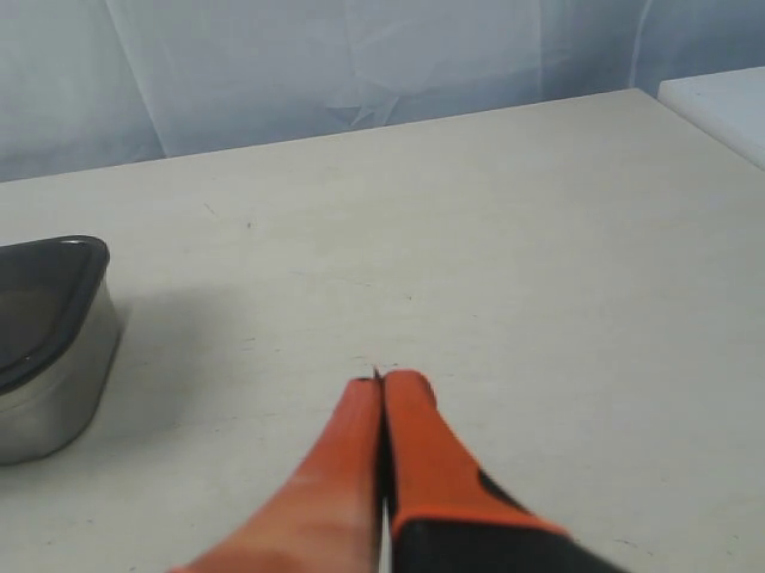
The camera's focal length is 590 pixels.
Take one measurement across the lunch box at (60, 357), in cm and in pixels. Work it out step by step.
Actual size ≈ 13.5 cm
Edge pixels: (60, 238), (60, 449)
Size in the image = 449 - 238 = 211 px
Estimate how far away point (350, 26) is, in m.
0.653
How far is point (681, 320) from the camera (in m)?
0.373
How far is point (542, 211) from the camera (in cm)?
49.3
